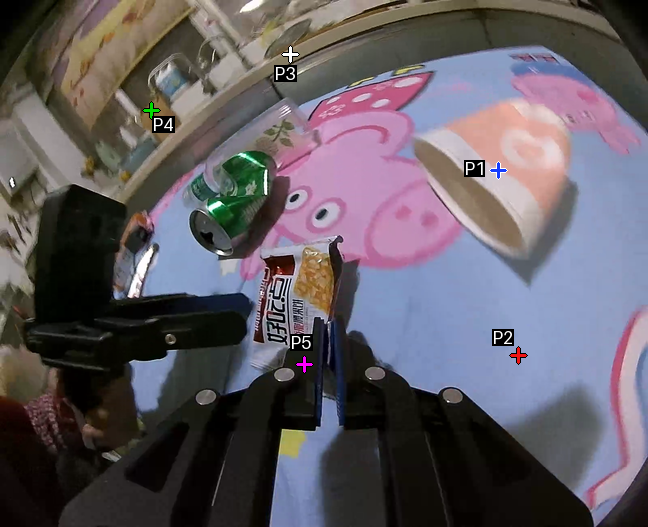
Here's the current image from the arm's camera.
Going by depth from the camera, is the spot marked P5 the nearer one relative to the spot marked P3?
Yes.
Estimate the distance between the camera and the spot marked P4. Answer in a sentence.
The camera sees the spot marked P4 at a depth of 96.0 cm.
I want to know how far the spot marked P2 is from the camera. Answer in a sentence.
The distance from the camera to the spot marked P2 is 8.3 cm.
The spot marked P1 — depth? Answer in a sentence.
The spot marked P1 lies at roughly 8.5 cm from the camera.
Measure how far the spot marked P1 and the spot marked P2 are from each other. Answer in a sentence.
The spot marked P2 lies at a distance from the spot marked P1 of about 8.3 cm.
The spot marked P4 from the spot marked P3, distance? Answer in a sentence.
The straight-line distance between the spot marked P4 and the spot marked P3 is 103.6 cm.
